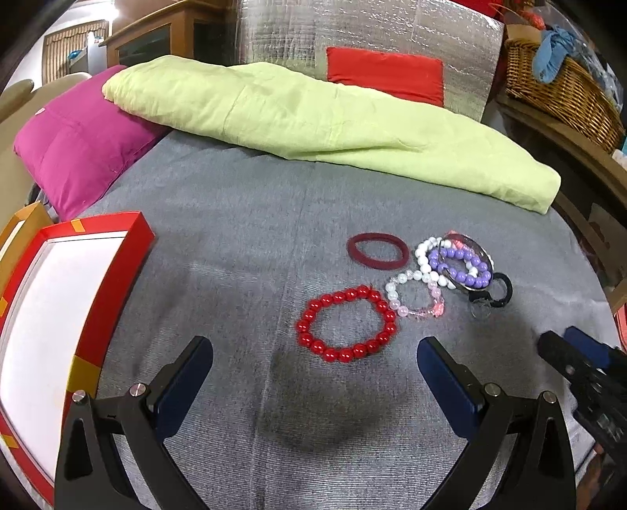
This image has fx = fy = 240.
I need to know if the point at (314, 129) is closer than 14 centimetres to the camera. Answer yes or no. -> No
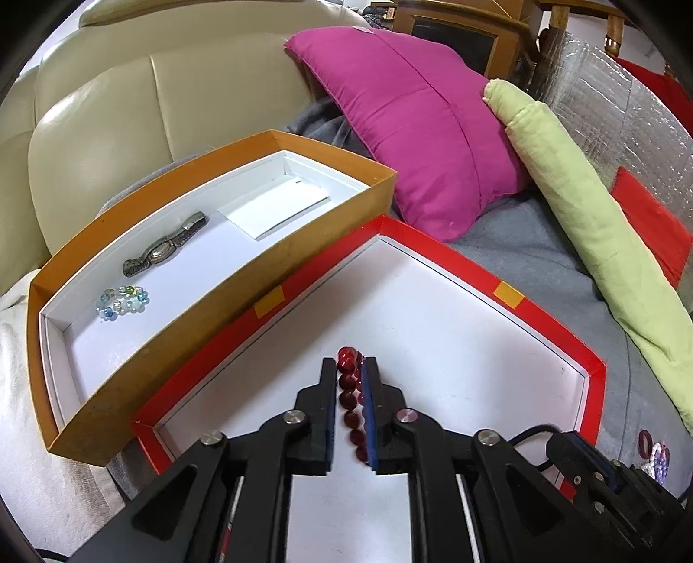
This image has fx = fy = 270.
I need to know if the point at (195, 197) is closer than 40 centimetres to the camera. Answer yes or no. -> Yes
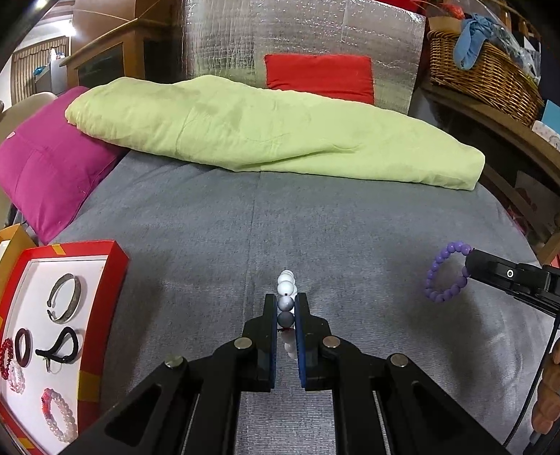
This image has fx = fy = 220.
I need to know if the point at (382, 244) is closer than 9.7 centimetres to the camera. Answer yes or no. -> No
